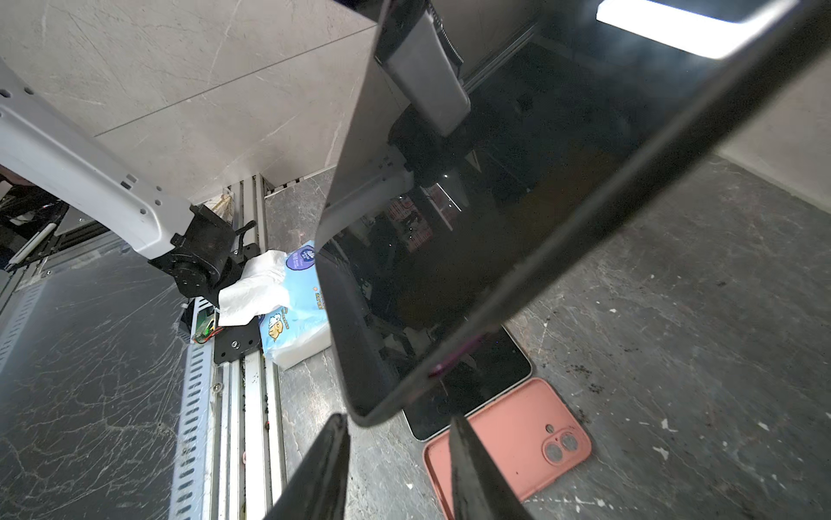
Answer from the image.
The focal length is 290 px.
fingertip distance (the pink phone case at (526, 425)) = 26cm
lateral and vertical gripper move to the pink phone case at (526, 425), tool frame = right: 13cm and down: 18cm
